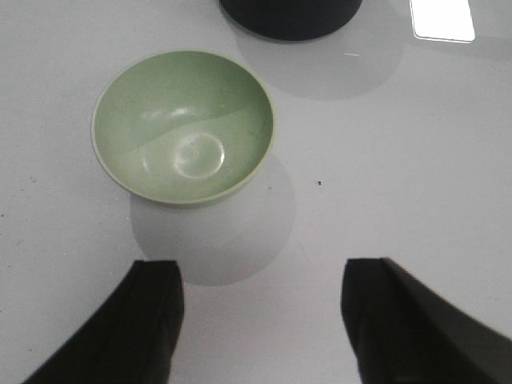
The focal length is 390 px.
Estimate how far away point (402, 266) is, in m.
0.315
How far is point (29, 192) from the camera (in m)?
0.325
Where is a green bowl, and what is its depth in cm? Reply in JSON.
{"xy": [182, 130], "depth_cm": 36.1}
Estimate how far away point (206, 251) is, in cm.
31.1
